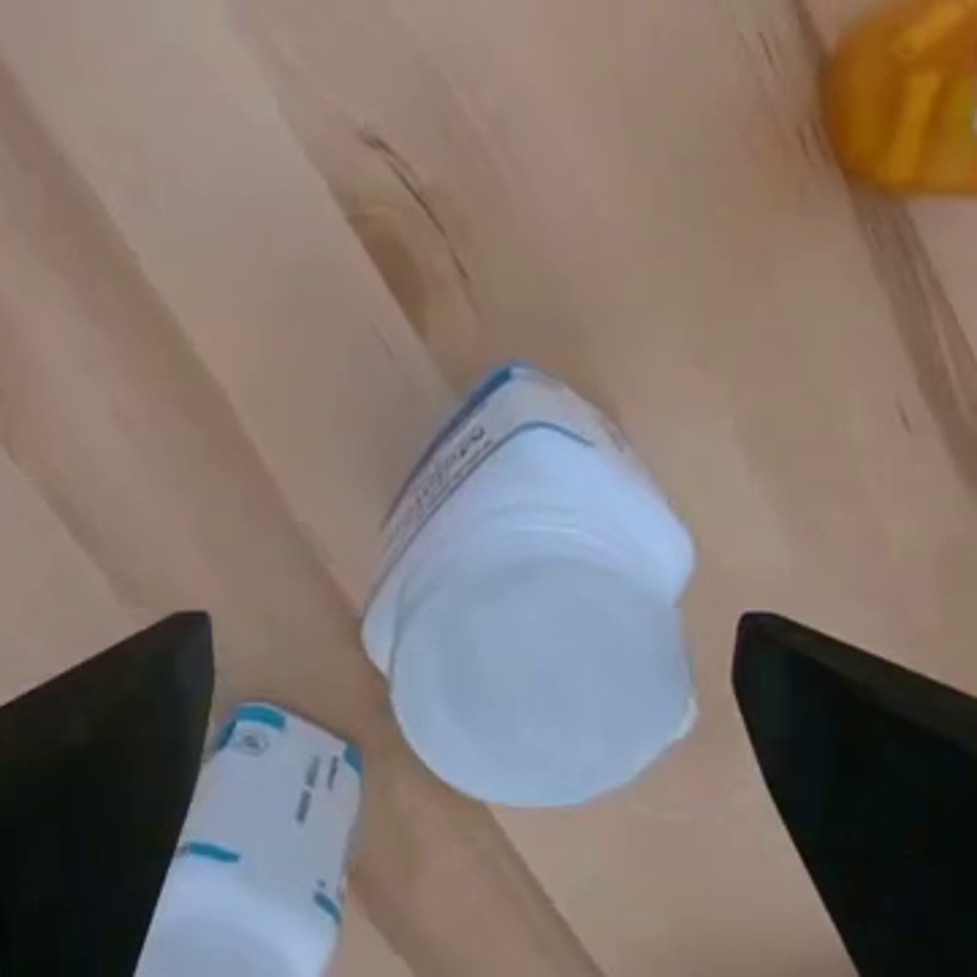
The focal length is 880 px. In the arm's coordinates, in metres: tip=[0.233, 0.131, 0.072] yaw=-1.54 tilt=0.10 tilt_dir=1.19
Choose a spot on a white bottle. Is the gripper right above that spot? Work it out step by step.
White bottle: at (541, 639)
Spot straight below the gripper: (487, 618)
Offset right in the image ≈ 0.007 m
Offset up in the image ≈ -0.003 m
Image right, in the arm's axes = (cos(yaw), sin(yaw)) = (cos(-1.54), sin(-1.54)) = (0.031, -1.000)
Image up, in the arm's axes = (-sin(yaw), cos(yaw)) = (1.000, 0.031)
Move = offset right * image right + offset up * image up = 0.007 * (0.031, -1.000) + (-0.003) * (1.000, 0.031) = (-0.003, -0.007) m
New position = tip + move = (0.233, 0.131) + (-0.003, -0.007) = (0.230, 0.124) m
Distance to move = sqrt((-0.003)^2 + (-0.007)^2) = 0.008 m
Lined up (within 0.02 m)? 0.008 < 0.02, so yes
